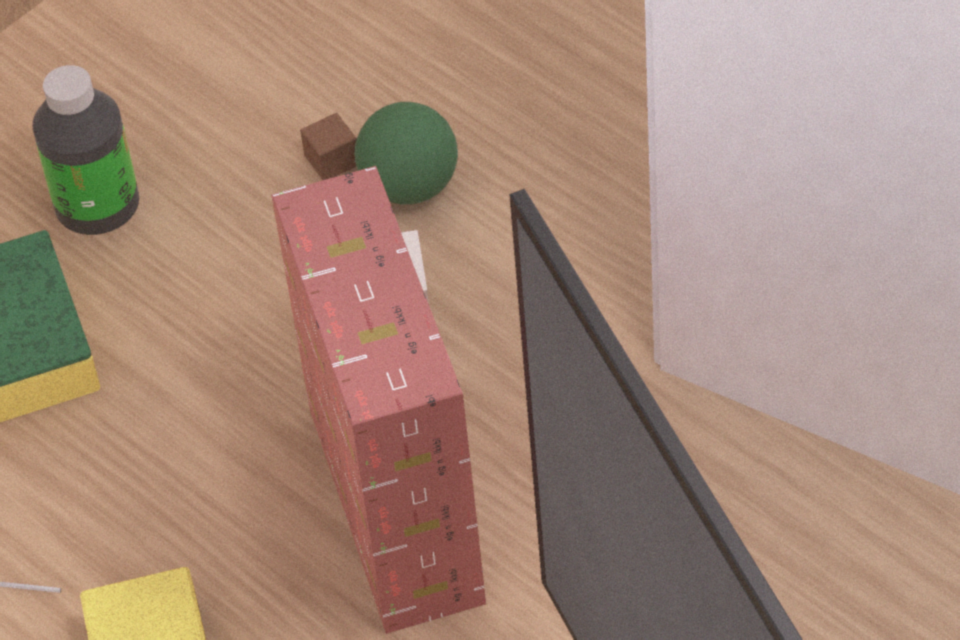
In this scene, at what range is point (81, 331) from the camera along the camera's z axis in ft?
6.031

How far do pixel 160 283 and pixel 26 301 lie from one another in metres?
0.096

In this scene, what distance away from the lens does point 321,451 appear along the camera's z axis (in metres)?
1.820

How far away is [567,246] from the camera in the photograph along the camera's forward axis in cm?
190.8

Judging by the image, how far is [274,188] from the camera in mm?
1954

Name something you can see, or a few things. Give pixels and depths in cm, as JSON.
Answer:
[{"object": "bottle", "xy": [84, 154], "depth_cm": 187.7}, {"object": "cube", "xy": [329, 146], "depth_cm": 193.6}]

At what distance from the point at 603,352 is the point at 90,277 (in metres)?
0.651

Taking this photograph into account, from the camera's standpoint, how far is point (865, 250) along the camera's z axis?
1.647 metres

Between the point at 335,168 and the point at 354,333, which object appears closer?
the point at 354,333

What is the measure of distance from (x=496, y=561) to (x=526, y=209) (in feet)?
1.370

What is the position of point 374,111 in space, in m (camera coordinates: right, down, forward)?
(-0.071, -0.140, 1.990)

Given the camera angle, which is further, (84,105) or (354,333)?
(84,105)

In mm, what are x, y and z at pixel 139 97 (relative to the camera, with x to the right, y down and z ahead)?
(-230, -150, 2011)

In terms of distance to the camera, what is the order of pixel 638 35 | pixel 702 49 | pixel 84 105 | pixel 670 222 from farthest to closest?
pixel 638 35 > pixel 84 105 > pixel 670 222 > pixel 702 49

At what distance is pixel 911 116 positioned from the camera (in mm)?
1544

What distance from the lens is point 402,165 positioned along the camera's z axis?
188.9cm

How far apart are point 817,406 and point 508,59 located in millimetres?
372

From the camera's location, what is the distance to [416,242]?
1855 mm
